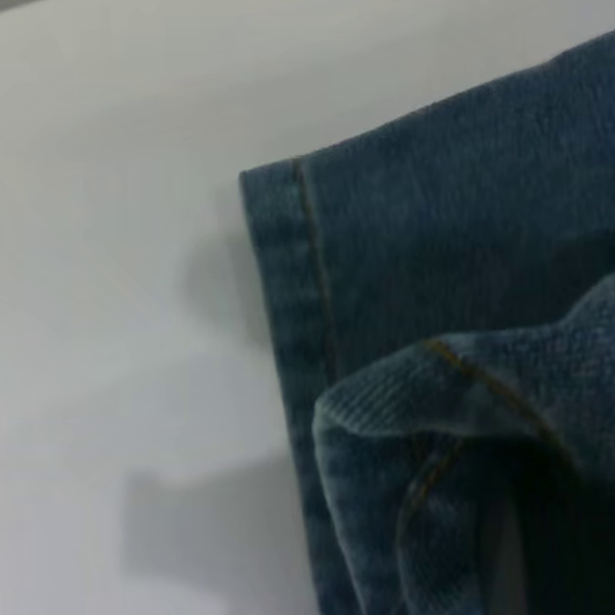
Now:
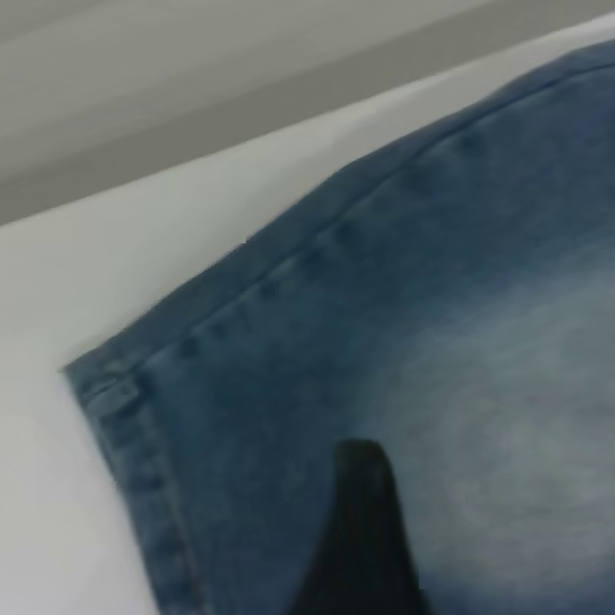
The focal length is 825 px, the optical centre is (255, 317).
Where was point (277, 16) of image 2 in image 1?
out of view
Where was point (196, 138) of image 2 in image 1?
out of view
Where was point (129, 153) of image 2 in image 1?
out of view
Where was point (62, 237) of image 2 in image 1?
[87, 27]
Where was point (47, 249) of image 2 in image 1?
[66, 43]
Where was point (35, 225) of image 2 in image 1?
[50, 8]
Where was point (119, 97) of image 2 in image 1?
out of view
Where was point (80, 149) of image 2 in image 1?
out of view
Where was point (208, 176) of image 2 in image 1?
out of view
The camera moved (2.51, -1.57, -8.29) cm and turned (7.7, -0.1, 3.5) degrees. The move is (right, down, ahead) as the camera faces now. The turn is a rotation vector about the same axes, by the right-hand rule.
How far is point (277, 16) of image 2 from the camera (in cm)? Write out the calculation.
Same point in image 1: out of view, so can't triangulate
Depth ≈ 35.9 cm
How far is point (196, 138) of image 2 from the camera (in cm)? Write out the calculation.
Same point in image 1: out of view, so can't triangulate
Depth ≈ 34.5 cm
